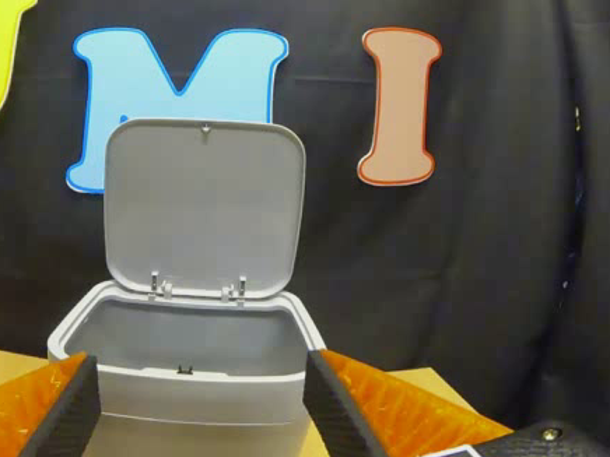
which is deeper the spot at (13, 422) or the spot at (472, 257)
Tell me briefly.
I'd go with the spot at (472, 257).
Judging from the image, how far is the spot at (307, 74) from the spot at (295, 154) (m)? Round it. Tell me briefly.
Somewhere around 0.34 meters.
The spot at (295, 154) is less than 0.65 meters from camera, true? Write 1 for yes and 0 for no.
1
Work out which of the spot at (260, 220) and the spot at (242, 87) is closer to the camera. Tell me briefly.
That would be the spot at (260, 220).
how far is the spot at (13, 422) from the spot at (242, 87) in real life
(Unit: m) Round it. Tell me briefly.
That's roughly 0.64 meters.
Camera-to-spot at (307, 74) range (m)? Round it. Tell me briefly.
I'd estimate 0.69 meters.
